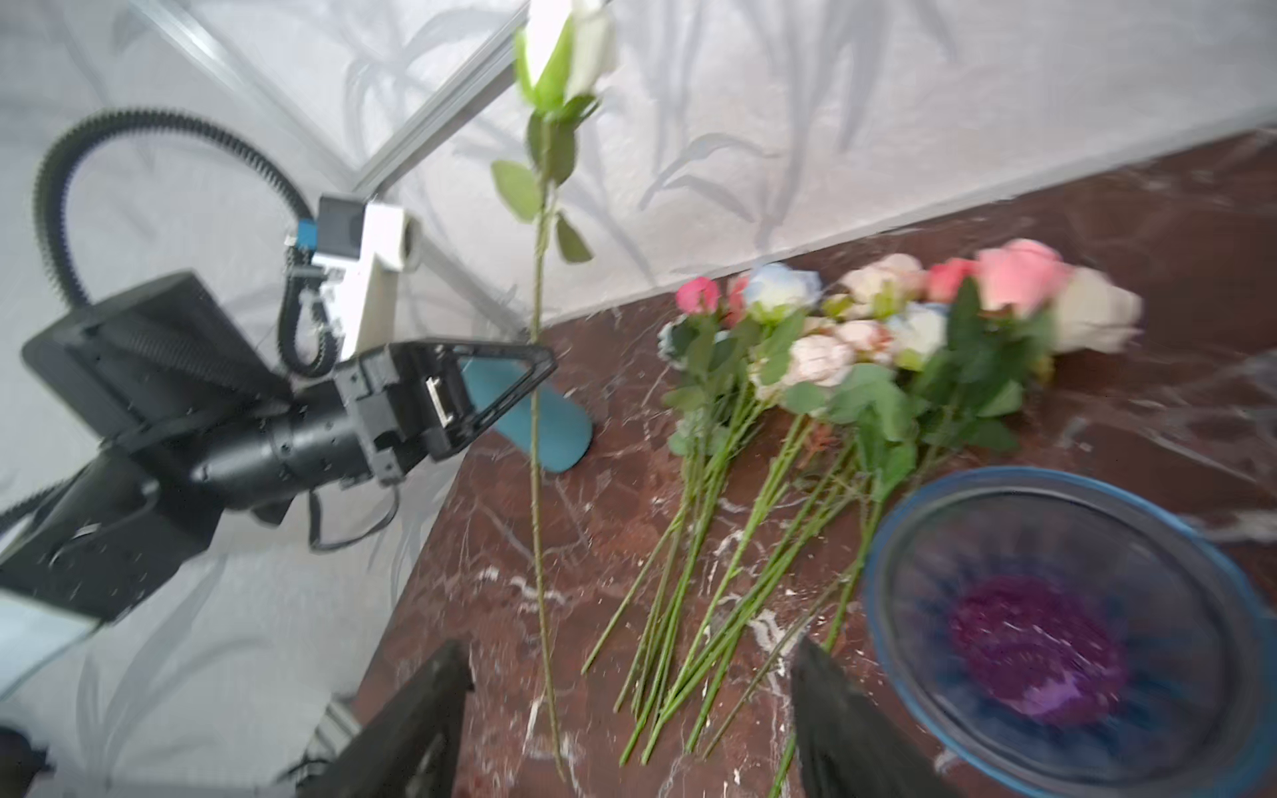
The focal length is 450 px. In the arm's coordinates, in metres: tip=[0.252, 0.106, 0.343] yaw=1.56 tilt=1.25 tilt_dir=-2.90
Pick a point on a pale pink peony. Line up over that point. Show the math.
Pale pink peony: pixel (1021, 272)
Going straight down, the gripper lands at: (915, 753)
Offset right in the image ≈ 0.187 m
Offset up in the image ≈ 0.256 m
Image right, in the arm's axes = (cos(yaw), sin(yaw)) = (cos(1.56), sin(1.56)) = (0.011, 1.000)
Image up, in the arm's axes = (-sin(yaw), cos(yaw)) = (-1.000, 0.011)
Move = offset right × image right + offset up × image up = 0.187 × (0.011, 1.000) + 0.256 × (-1.000, 0.011) = (-0.254, 0.190) m
Target = tip + move = (0.252, 0.106) + (-0.254, 0.190) = (-0.002, 0.296) m
Length of the move = √((-0.254)² + 0.190²) = 0.317 m
Lined up before moving (within 0.02 m)? 0.317 ≥ 0.02, so no
